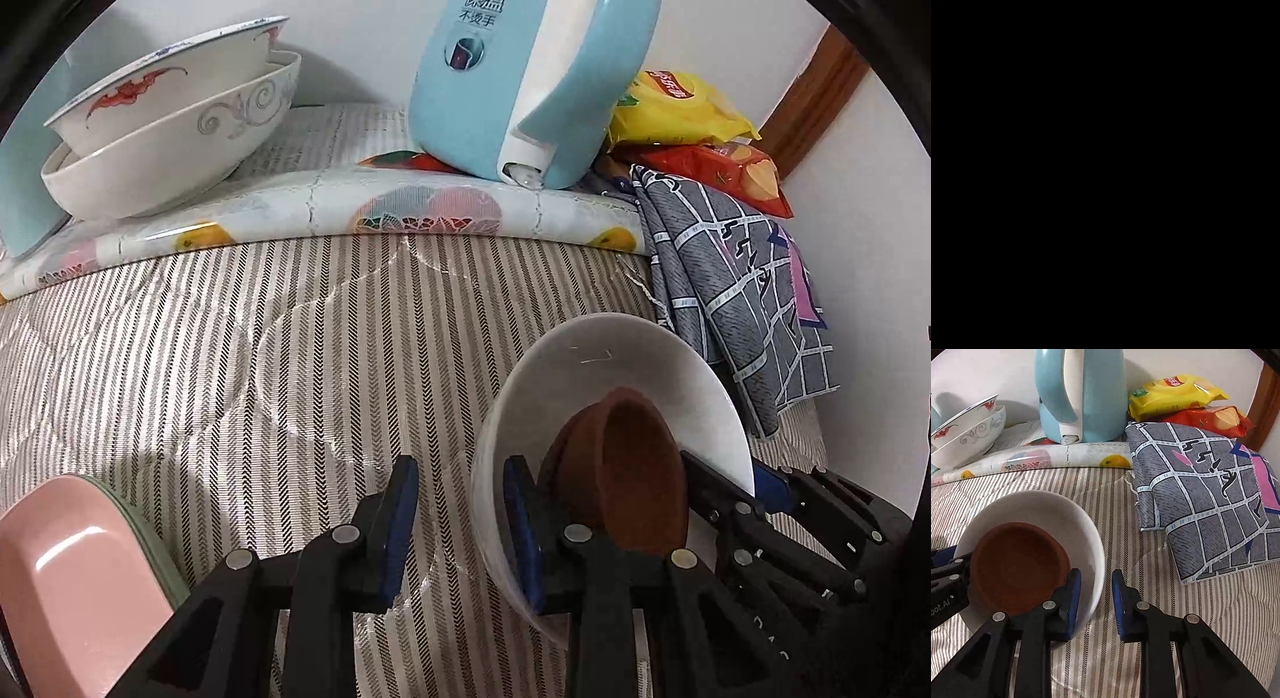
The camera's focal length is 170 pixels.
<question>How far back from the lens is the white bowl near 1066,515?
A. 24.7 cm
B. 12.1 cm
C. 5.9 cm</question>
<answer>B. 12.1 cm</answer>
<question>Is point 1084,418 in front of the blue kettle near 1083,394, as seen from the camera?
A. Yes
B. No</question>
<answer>B. No</answer>
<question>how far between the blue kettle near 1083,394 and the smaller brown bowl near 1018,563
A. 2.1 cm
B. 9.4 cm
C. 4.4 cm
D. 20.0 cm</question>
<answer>D. 20.0 cm</answer>
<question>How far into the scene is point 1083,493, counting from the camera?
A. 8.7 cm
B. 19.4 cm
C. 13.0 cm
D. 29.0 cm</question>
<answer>B. 19.4 cm</answer>
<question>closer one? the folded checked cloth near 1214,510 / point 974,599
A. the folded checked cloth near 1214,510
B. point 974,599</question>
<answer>B. point 974,599</answer>
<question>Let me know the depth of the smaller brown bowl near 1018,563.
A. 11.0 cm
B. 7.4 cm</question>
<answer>A. 11.0 cm</answer>
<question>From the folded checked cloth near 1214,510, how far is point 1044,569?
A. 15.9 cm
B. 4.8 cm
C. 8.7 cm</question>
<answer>A. 15.9 cm</answer>
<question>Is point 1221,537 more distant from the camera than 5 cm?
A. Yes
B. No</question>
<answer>A. Yes</answer>
